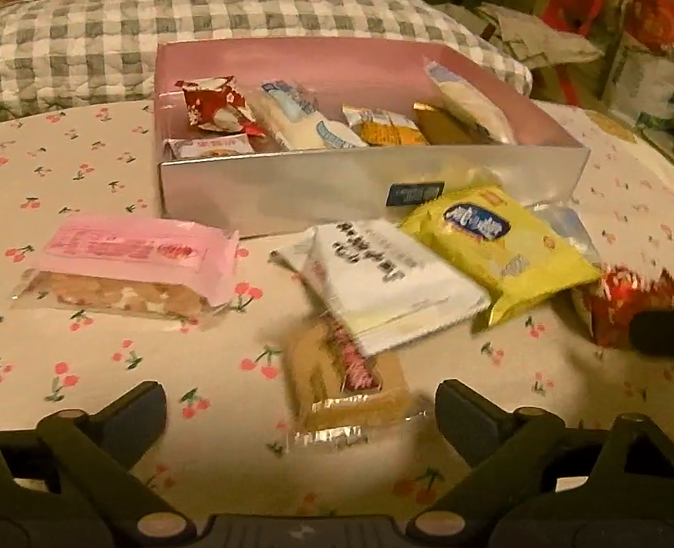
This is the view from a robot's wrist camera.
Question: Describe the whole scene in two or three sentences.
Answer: Several individually wrapped snacks lie on a pale cloth printed with red cherries, in front of an open box holding more packets. A checked fabric item sits behind the box, with some clutter at the upper right. Dark gripper parts are visible along the bottom of the view.

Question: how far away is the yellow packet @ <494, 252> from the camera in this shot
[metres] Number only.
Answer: 0.205

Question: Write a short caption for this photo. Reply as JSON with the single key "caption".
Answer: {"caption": "Wrapped snacks in and around an open box on a cherry-print cloth"}

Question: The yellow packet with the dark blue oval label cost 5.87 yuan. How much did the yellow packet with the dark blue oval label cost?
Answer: It cost 5.87 yuan.

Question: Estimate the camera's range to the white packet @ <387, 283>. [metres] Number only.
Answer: 0.181

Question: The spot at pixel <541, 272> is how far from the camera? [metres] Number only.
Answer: 0.194

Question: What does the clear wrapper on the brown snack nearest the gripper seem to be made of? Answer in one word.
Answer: Plastic

